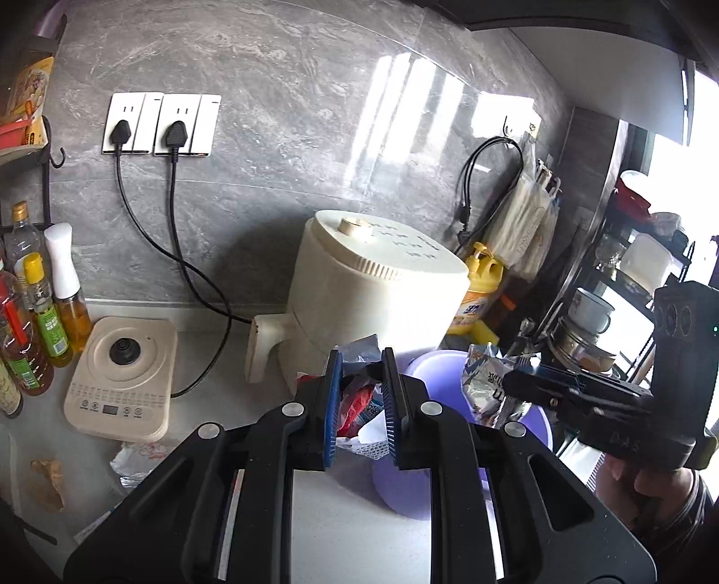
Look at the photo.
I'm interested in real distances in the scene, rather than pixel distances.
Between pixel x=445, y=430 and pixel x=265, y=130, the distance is 406 millimeters.
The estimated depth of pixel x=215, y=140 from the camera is 308 millimeters.
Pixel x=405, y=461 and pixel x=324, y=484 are 297 millimeters apart.
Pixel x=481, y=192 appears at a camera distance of 558 millimeters.
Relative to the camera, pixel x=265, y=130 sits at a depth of 332 millimeters.
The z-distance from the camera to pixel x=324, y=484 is 282 millimeters.
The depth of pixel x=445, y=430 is 67 millimeters.
